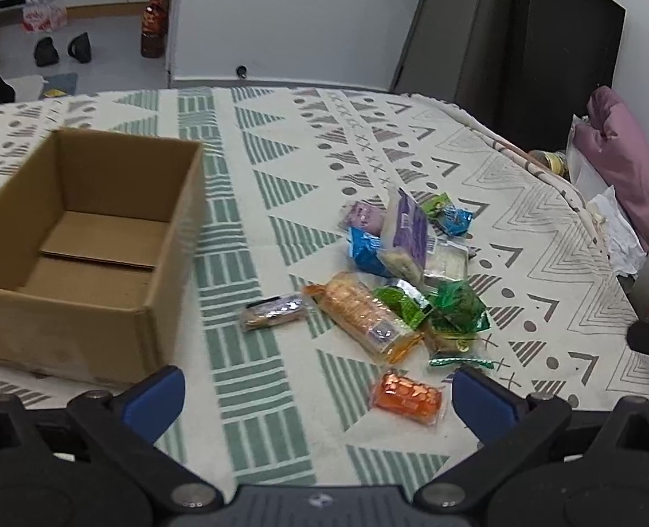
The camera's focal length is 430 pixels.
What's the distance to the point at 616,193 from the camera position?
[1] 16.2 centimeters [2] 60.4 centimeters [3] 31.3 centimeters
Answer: 2
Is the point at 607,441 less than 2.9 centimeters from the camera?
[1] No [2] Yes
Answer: 1
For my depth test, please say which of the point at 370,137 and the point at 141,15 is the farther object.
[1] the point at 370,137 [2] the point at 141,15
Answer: 2
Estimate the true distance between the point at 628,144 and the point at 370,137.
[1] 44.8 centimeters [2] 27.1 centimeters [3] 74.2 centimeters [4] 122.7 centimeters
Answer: 1
